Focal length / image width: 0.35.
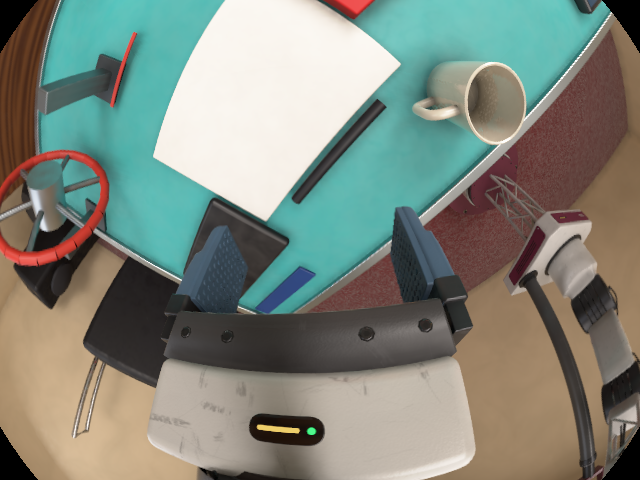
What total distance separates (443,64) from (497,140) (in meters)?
0.11

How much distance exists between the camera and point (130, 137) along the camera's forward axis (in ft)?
0.78

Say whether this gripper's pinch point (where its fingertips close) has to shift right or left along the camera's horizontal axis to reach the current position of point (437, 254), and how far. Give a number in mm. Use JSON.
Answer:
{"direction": "right", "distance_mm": 54}

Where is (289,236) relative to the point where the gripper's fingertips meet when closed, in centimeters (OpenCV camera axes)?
(-4.7, -0.6, 24.7)

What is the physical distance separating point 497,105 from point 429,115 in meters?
0.12

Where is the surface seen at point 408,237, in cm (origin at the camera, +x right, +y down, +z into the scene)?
(4.0, -0.1, 9.6)

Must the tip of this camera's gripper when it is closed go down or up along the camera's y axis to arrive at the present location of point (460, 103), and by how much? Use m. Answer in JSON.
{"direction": "up", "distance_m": 0.128}

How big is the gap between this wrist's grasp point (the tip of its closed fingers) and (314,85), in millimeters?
198

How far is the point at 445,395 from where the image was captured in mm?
40

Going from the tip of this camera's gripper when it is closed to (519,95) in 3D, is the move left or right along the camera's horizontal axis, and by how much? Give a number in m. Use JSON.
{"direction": "right", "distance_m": 0.213}

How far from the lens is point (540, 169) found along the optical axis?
920 millimetres

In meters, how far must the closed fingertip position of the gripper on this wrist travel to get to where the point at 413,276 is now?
0.06

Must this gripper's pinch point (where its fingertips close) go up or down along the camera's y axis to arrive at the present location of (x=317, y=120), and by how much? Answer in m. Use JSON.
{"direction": "up", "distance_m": 0.146}

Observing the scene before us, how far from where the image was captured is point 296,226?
0.36 meters

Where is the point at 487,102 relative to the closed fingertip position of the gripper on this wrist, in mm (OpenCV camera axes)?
(217, -175, 57)

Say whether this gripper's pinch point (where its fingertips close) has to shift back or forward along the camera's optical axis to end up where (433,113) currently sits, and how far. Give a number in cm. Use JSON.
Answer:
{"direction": "forward", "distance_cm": 3.9}

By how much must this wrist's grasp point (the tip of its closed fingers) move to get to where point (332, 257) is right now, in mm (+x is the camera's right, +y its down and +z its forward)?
(28, 32, 281)

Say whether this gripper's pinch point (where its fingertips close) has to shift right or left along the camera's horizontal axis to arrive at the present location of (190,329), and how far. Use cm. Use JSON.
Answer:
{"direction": "left", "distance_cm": 4.1}

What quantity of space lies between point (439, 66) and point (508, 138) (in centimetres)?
11.6

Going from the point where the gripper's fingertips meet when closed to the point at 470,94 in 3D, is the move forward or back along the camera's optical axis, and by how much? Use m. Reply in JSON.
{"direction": "forward", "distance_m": 0.072}
